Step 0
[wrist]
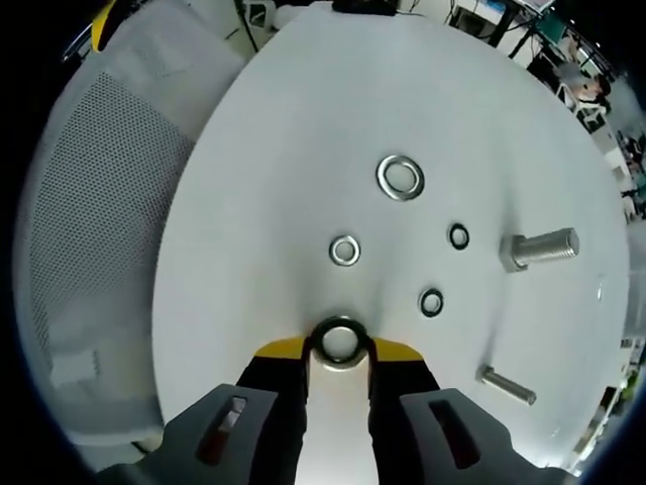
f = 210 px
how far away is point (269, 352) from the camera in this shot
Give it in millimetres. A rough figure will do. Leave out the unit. 81
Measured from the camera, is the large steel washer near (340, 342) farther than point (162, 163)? no
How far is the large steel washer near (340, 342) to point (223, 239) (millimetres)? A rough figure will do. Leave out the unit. 101
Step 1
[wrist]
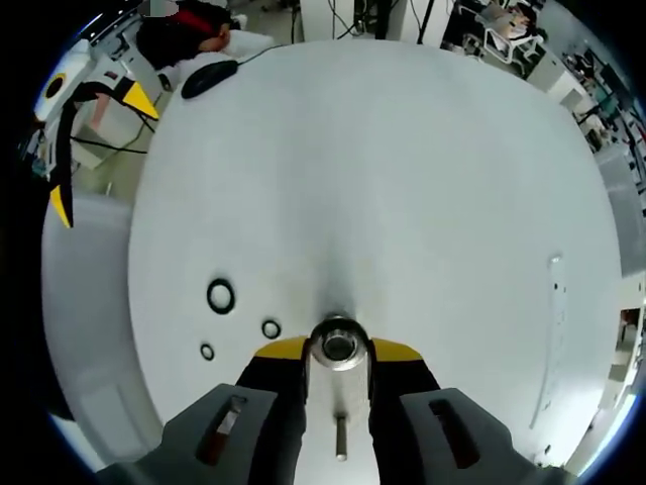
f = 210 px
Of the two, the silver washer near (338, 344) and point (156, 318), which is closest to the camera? silver washer near (338, 344)
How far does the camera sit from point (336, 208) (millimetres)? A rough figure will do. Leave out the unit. 190
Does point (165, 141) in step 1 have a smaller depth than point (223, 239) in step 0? no
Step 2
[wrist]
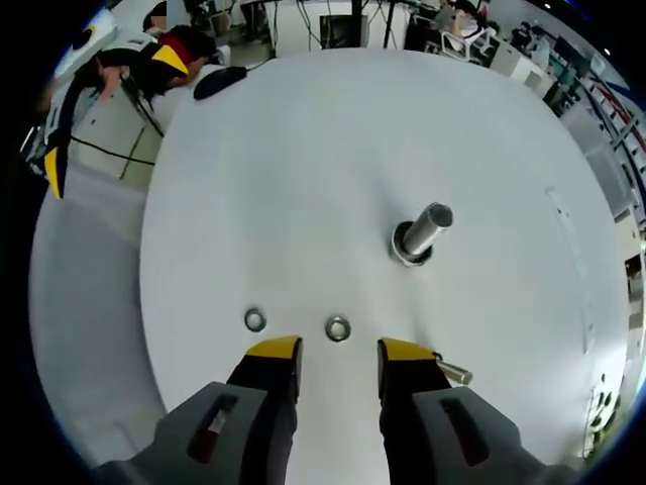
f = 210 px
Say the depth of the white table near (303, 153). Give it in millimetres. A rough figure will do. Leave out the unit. 211
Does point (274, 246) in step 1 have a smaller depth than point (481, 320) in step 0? no
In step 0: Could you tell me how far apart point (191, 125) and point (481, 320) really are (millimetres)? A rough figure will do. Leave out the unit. 301
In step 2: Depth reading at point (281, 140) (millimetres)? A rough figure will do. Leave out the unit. 218
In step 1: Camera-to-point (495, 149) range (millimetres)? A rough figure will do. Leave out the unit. 199
